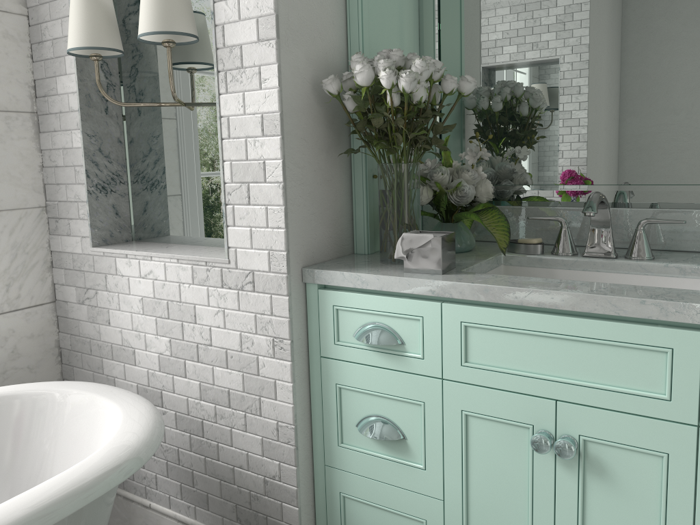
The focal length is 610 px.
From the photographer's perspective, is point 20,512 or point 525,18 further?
point 525,18

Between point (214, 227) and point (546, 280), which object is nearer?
point (546, 280)

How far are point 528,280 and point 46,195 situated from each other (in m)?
1.88

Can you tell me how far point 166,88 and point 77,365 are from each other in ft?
3.80

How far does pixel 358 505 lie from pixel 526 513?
1.73 feet

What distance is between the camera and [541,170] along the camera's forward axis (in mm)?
2126

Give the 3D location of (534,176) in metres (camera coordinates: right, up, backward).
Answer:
(0.65, 0.21, -2.14)

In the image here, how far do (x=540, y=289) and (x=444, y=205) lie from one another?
62 cm

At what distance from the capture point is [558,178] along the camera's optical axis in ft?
6.89

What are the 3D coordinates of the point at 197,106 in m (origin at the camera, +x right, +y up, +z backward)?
(-0.54, 0.46, -2.14)

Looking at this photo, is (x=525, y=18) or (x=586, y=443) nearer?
(x=586, y=443)

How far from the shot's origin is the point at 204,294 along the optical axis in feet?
6.49

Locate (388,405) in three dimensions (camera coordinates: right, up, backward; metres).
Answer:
(0.11, -0.49, -1.74)

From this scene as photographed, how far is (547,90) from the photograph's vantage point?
208 cm

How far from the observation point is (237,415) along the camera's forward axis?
197 centimetres

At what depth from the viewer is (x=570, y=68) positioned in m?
2.03

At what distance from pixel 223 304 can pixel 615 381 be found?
116 cm

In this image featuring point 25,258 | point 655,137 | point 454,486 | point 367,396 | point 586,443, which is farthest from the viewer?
point 25,258

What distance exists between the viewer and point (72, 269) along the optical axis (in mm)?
2370

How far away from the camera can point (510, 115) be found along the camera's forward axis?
85.0 inches

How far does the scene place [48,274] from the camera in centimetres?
243

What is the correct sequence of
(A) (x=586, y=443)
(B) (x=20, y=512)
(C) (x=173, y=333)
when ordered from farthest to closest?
(C) (x=173, y=333)
(A) (x=586, y=443)
(B) (x=20, y=512)

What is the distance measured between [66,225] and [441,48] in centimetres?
159
